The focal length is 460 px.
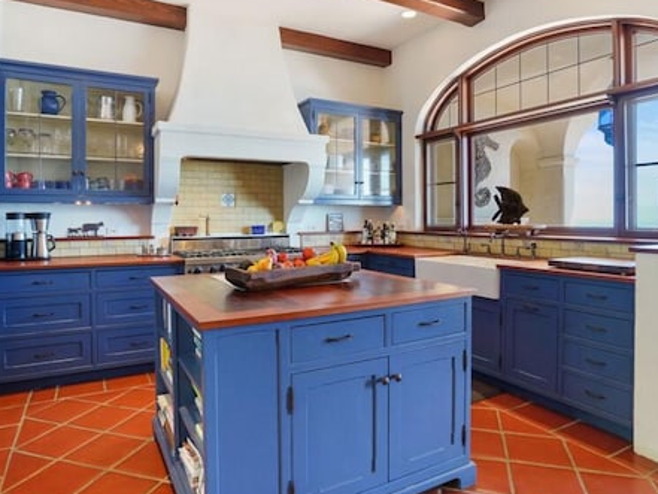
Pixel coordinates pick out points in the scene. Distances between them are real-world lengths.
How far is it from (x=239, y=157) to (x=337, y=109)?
127cm

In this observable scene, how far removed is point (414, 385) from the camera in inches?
77.9

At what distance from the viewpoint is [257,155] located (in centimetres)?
422

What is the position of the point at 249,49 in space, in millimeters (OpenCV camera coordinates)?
(-748, -1869, 4271)

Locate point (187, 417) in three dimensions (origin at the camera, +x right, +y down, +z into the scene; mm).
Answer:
(-594, 709, 1965)

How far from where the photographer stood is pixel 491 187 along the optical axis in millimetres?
4649

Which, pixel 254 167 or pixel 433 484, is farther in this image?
pixel 254 167

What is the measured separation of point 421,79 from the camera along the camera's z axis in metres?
4.83

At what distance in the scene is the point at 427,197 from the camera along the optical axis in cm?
509

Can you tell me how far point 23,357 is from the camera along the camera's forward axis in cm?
330

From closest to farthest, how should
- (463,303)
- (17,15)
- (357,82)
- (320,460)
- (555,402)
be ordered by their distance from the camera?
(320,460) < (463,303) < (555,402) < (17,15) < (357,82)

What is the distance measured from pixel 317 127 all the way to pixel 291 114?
1.18 feet

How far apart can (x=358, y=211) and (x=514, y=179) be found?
5.66 feet

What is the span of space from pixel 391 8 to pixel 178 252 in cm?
296

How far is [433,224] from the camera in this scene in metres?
5.05

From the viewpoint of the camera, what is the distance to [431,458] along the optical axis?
206 cm

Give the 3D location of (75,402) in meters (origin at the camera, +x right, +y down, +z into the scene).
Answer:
(-1.73, 1.05, 3.19)

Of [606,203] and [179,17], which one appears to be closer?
[606,203]

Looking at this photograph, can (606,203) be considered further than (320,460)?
Yes

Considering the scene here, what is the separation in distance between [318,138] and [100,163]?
6.39 feet

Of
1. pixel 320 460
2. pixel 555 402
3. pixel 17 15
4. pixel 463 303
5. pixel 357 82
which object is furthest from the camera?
pixel 357 82

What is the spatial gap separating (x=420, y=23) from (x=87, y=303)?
3954 mm

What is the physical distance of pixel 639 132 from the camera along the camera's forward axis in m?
3.15
